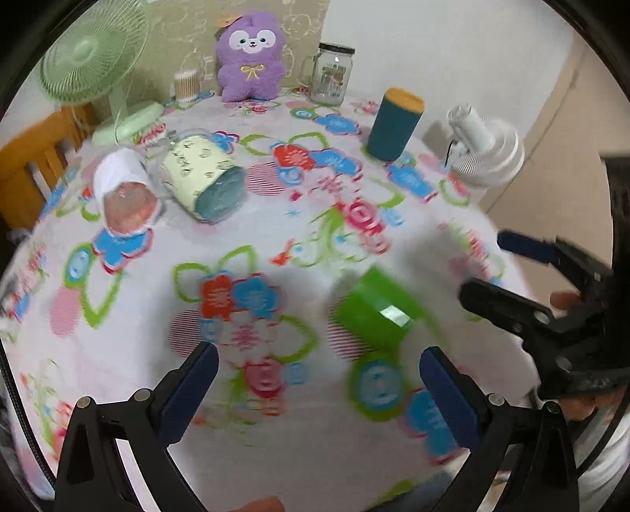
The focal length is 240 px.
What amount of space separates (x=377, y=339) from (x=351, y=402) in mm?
51

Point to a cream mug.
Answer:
(207, 179)

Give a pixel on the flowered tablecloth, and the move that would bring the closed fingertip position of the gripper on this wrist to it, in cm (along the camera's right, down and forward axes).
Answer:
(276,236), offset (-3.8, -6.9, 8.7)

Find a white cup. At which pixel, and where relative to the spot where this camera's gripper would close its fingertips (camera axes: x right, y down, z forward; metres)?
(124, 197), offset (-0.172, -0.104, 0.026)

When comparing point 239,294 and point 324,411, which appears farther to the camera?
point 239,294

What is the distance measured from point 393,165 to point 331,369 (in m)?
0.298

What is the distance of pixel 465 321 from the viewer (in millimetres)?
206

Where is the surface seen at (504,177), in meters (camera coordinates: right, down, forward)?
(0.551, -0.286, 0.509)

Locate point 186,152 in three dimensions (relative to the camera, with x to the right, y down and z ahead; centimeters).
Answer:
(-11.3, -10.5, 16.7)

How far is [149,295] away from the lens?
167 mm

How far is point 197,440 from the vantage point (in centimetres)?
12.2

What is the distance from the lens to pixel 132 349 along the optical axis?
142 mm

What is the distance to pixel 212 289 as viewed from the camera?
182 mm

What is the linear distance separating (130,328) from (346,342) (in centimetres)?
17.6

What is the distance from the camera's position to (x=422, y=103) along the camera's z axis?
0.249 meters

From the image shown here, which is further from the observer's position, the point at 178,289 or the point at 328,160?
the point at 328,160

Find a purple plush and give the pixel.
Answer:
[250,55]

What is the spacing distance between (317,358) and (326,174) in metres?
0.214

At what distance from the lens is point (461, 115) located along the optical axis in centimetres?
49.1

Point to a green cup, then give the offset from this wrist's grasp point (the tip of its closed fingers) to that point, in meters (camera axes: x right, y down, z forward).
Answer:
(376, 313), offset (0.041, -0.008, 0.030)

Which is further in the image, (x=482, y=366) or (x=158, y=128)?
(x=158, y=128)

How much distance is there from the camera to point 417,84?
514 millimetres
